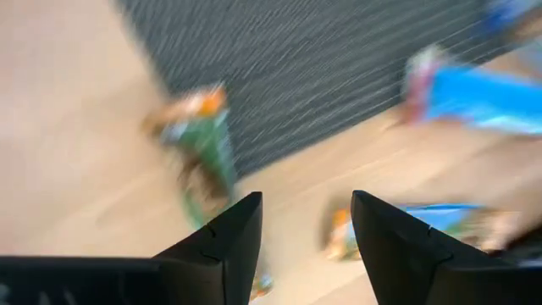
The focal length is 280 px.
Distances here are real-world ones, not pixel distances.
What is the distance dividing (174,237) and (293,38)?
14.6 centimetres

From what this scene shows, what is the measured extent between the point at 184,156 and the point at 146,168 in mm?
22

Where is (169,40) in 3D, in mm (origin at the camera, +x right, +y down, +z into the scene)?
(-57, -64, 151)

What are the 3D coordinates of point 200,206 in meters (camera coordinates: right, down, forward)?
(-0.046, 0.032, 0.174)

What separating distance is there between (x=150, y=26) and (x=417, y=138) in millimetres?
198

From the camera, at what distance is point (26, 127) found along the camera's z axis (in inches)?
5.54

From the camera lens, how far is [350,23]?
178 mm

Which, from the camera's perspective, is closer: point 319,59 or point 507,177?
point 319,59

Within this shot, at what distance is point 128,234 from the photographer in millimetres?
166

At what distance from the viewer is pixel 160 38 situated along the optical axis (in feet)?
0.490

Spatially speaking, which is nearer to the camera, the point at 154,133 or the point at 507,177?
the point at 154,133

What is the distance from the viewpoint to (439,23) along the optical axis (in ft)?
0.642

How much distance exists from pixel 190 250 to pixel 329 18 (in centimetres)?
16.5

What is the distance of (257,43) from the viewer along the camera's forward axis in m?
0.164

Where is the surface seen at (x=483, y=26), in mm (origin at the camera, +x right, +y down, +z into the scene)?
(160, -98, 206)

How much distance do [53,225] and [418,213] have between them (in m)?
0.250

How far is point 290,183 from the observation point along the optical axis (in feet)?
0.622

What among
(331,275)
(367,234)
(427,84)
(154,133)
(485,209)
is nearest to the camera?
(367,234)

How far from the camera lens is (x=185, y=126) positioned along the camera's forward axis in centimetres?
16.2

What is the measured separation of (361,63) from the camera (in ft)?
0.609

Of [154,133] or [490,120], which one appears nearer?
[154,133]

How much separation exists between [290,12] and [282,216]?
13.3 cm

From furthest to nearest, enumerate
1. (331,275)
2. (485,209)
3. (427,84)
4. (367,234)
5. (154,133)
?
(485,209) → (331,275) → (427,84) → (154,133) → (367,234)
